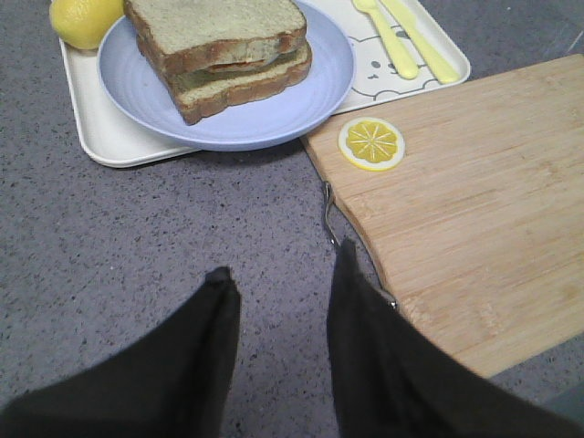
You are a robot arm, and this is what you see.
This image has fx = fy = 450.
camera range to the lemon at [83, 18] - 0.397 m
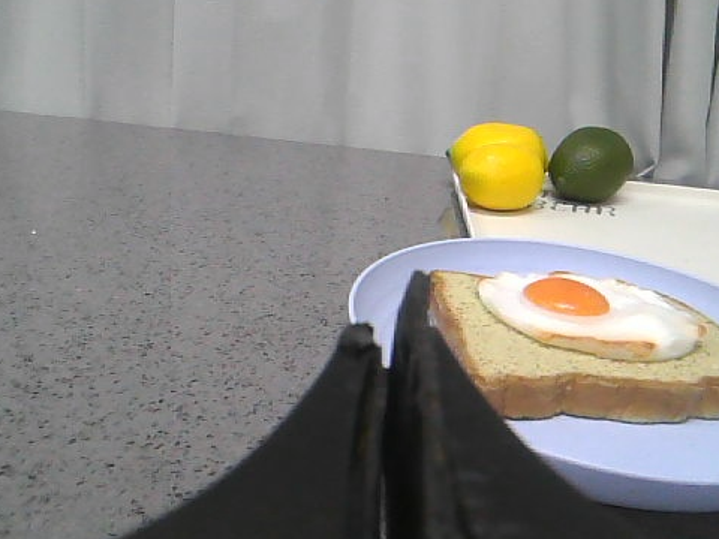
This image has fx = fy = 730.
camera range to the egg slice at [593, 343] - 0.319 m
